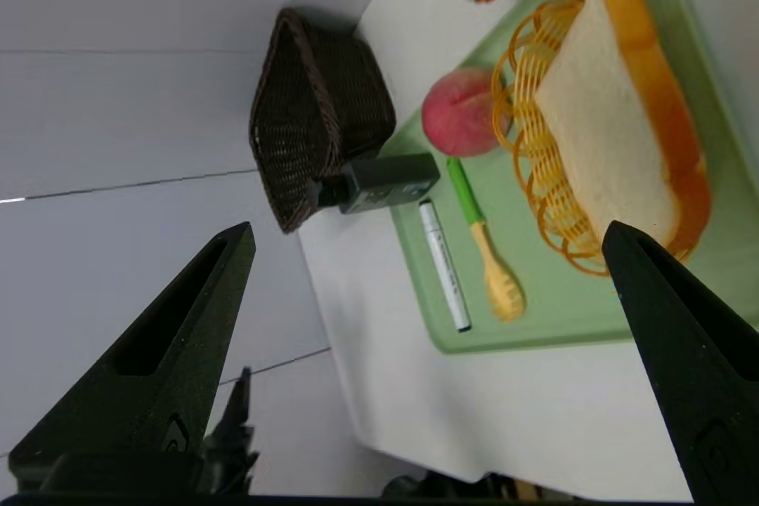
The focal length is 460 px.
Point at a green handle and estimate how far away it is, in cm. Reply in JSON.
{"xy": [466, 211], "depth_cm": 44.7}
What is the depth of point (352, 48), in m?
0.545
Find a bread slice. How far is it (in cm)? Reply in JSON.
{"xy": [611, 99], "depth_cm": 23.4}
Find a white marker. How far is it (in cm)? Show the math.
Location: (426, 209)
Opposite edges: (424, 201), (464, 330)
Apparent size = sqrt((464 - 424)**2 + (330 - 201)**2) = 135 px
True size ~ 14.9 cm
Distance from the camera = focal length * true size / apparent size = 460 * 14.9 / 135 = 50.8 cm
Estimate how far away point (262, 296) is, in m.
0.923
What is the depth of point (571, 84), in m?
0.270
